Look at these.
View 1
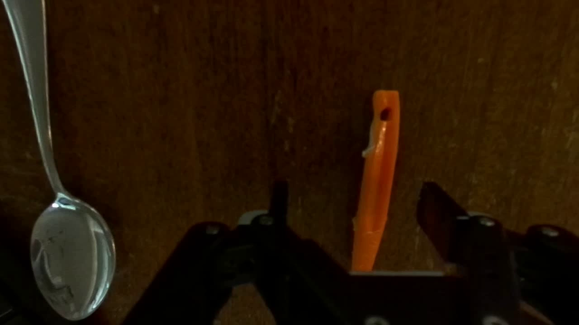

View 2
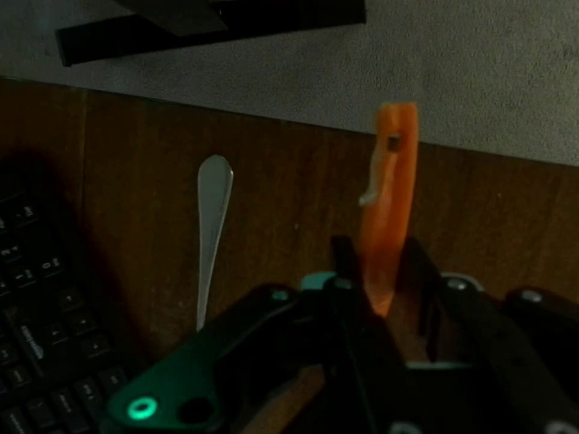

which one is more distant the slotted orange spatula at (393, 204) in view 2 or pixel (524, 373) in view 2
the slotted orange spatula at (393, 204) in view 2

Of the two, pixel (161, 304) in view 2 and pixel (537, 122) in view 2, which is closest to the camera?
pixel (161, 304) in view 2

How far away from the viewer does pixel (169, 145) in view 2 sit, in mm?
299 mm

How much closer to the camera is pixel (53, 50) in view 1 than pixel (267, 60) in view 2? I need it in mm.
852 mm

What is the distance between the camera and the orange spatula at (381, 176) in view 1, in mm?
173 mm

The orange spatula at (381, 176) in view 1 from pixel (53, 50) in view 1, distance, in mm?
173 mm

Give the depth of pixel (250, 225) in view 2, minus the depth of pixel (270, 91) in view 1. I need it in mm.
140 mm

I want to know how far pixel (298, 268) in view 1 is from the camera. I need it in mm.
88 mm

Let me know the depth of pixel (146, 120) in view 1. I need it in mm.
171 mm

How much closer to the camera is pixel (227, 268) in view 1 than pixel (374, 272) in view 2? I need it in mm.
45 mm

